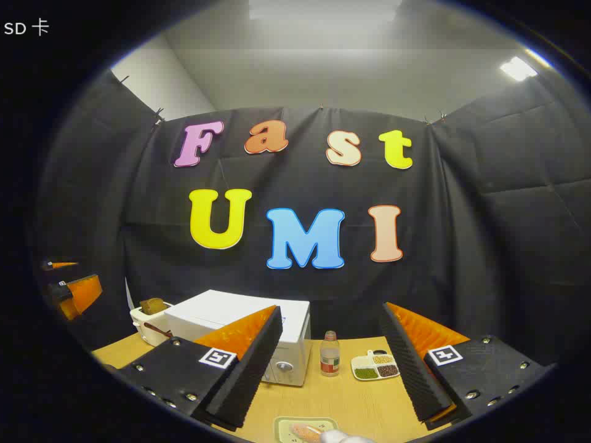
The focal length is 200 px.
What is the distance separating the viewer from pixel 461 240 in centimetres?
65.4

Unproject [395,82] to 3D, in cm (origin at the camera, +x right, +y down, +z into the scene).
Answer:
(91.2, -163.3, 132.1)

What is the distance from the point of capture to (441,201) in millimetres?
813

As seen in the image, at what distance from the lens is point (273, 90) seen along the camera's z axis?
1788mm

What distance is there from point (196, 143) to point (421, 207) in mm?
1287

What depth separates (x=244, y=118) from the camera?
956mm

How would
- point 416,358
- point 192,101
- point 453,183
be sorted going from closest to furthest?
1. point 416,358
2. point 453,183
3. point 192,101

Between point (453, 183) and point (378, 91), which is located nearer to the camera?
point (453, 183)

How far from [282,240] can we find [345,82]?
6.274 ft

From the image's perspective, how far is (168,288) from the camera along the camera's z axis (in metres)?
0.836

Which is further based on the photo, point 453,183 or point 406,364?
point 453,183

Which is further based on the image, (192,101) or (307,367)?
(192,101)

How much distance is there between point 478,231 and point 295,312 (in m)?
0.821

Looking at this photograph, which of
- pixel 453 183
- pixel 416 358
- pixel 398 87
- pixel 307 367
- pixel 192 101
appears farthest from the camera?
pixel 192 101

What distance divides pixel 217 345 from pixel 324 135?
1054 mm

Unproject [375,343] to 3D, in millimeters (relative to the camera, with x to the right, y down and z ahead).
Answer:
(300, 567, 608)

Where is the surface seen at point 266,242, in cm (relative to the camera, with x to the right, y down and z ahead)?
(-13.0, 10.7, 87.8)

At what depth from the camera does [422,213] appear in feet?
2.821

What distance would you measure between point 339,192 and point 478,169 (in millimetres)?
674

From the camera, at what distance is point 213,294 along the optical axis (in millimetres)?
677

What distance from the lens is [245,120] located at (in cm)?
95.4

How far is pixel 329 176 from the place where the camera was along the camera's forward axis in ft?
2.980

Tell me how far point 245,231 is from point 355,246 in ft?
1.671
